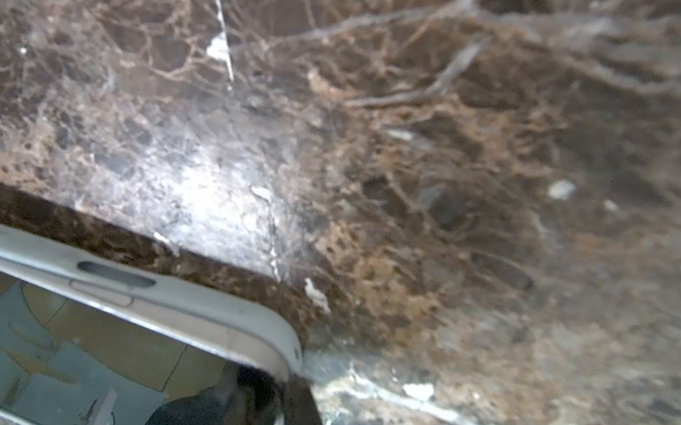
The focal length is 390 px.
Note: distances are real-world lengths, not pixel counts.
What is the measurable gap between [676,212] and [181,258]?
10.6cm

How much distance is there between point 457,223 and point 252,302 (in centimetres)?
5.4

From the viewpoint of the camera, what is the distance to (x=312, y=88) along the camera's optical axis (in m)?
0.080

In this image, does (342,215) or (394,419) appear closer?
(342,215)

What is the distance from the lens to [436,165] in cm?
8.5

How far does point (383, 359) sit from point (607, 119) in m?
0.069

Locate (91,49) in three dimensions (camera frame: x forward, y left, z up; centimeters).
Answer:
(8.0, 5.8, 3.5)

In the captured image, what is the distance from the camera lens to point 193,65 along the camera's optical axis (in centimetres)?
8.0

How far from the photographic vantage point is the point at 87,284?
92 millimetres

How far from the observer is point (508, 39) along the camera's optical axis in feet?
0.244

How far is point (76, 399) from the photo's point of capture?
0.116 meters

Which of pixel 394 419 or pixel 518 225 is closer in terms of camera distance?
pixel 518 225

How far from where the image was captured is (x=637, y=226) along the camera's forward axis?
87 millimetres

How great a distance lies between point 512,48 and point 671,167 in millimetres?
35

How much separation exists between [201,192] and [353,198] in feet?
0.121

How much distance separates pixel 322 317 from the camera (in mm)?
104

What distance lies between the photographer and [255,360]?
0.302 feet

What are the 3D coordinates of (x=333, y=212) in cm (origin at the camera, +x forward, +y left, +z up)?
(9.2, 0.2, 0.0)

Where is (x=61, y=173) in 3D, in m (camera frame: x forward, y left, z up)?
(0.094, 0.075, 0.009)

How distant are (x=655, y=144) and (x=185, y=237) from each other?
9.9 cm
